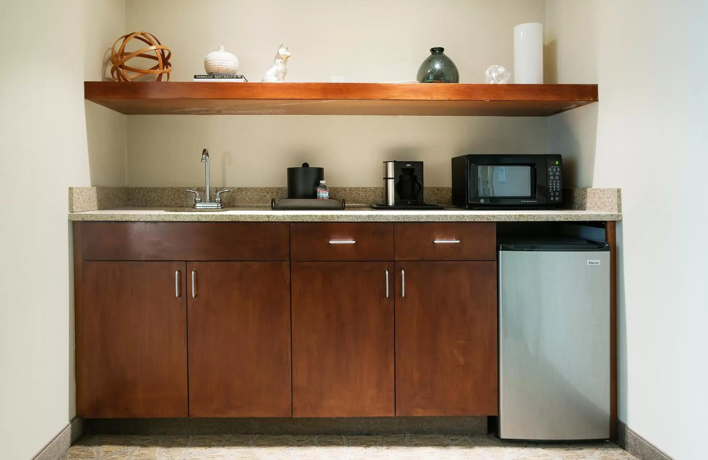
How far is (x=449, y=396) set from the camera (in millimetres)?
2207

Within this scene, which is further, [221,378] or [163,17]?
[163,17]

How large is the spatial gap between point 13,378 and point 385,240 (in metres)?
1.41

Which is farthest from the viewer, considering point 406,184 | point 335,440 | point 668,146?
point 406,184

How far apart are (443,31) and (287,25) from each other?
839mm

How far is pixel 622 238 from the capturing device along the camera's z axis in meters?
2.16

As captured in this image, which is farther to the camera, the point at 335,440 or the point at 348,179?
the point at 348,179

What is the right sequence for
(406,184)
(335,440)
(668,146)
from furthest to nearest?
(406,184) > (335,440) > (668,146)

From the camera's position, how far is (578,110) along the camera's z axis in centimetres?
255

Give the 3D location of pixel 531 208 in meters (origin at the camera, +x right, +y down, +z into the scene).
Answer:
(0.85, -0.10, 2.52)

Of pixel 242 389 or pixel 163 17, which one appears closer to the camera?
pixel 242 389

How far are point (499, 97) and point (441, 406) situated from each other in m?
1.39

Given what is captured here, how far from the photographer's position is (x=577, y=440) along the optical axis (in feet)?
7.29

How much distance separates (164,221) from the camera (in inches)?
85.2

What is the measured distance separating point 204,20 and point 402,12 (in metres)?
1.06

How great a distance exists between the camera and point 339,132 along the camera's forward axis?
9.31 ft

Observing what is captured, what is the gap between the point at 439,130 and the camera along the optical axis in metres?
2.86

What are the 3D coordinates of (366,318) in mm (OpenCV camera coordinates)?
(52, 369, 2193)

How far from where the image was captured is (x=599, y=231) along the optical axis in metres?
2.27

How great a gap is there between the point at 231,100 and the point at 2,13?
0.92m

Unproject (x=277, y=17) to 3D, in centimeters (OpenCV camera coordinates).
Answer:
(-41, -113, 281)

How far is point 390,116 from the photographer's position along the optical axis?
2.84m

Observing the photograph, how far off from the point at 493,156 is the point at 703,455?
142cm
